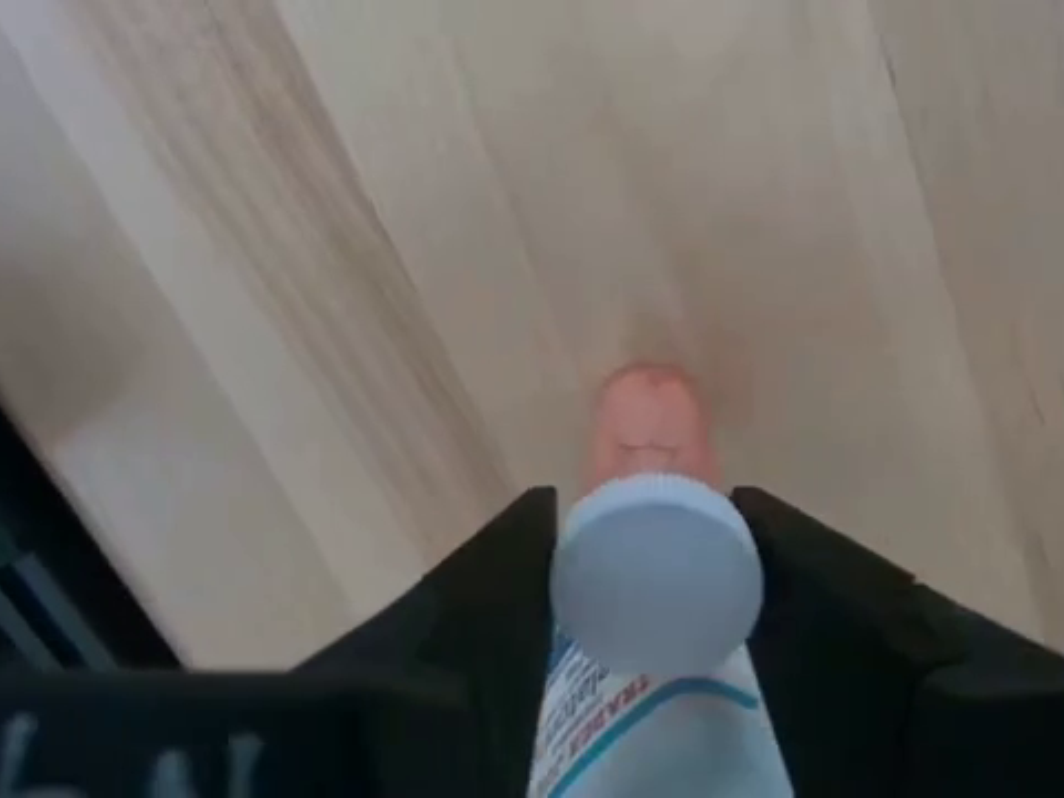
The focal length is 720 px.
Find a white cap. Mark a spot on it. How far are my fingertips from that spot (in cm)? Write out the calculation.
Where the fingertips would meet: pixel (651, 521), depth ≈ 10.9 cm
White cap: pixel (659, 584), depth ≈ 8.4 cm
Forward = object depth - fingertip depth = 8.4 - 10.9 = -2.5 cm
Right of the fingertips ≈ -0.1 cm
Down from the fingertips ≈ 0.3 cm
Total distance = √(forward² + right² + down²) = √((-2.5)² + (-0.1)² + 0.3²) = 2.5 cm
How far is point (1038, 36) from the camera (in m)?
0.123
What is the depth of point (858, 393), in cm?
14.4
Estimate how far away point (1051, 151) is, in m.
0.129
